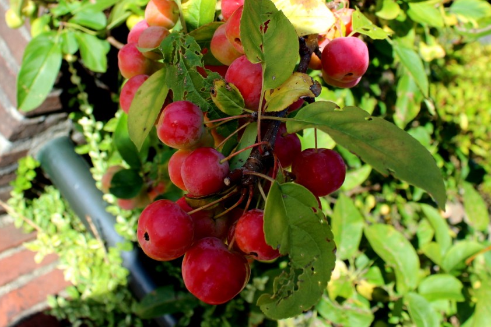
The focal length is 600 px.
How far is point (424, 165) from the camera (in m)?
0.23
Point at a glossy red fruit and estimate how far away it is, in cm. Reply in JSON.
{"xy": [214, 271], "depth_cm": 25.5}
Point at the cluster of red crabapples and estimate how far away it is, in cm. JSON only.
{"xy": [208, 172], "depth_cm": 26.1}
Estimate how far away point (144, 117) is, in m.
0.31
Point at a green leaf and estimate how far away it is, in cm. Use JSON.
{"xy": [374, 144], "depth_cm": 23.7}
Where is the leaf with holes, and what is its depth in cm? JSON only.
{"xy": [301, 249], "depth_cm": 24.4}
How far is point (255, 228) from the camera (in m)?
0.25
